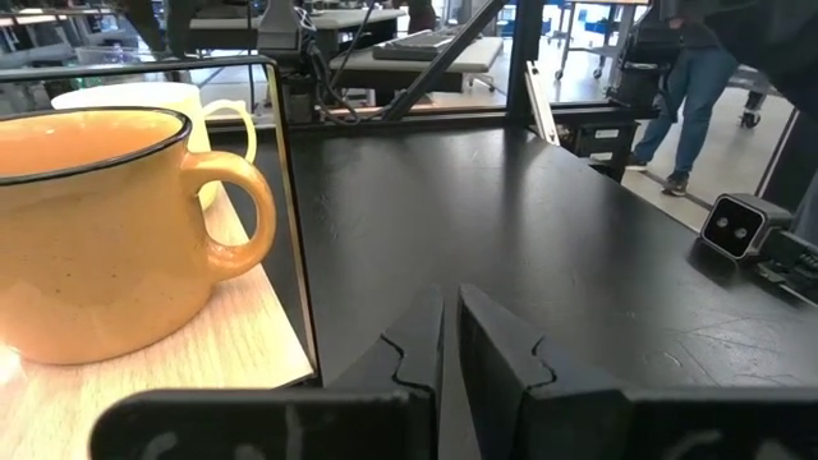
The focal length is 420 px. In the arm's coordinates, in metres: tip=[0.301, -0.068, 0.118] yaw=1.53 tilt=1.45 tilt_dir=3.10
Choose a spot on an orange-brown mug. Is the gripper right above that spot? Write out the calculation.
Orange-brown mug: pixel (115, 263)
Spot straight below the gripper: below the picture
Offset right in the picture ≈ -0.140 m
Offset up in the picture ≈ 0.062 m
Picture right, in the arm's axes = (cos(yaw), sin(yaw)) = (cos(1.53), sin(1.53)) = (0.041, 0.999)
Picture up, in the arm's axes = (-sin(yaw), cos(yaw)) = (-0.999, 0.041)
Move = offset right × picture right + offset up × picture up = -0.140 × (0.041, 0.999) + 0.062 × (-0.999, 0.041) = (-0.068, -0.137) m
New position = tip + move = (0.301, -0.068) + (-0.068, -0.137) = (0.233, -0.205) m
Distance to move = √((-0.068)² + (-0.137)²) = 0.153 m
Lined up (within 0.02 m)? 0.153 ≥ 0.02, so no
